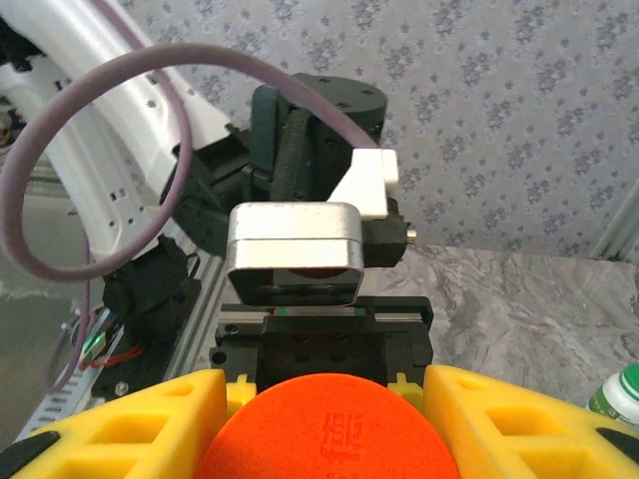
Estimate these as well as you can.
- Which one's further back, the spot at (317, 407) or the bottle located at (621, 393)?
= bottle located at (621, 393)
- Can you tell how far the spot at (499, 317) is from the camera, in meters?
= 0.576
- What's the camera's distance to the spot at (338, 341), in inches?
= 6.6
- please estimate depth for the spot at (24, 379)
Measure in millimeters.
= 453
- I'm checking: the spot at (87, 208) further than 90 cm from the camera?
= No
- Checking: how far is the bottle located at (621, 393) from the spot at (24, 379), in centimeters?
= 65.0
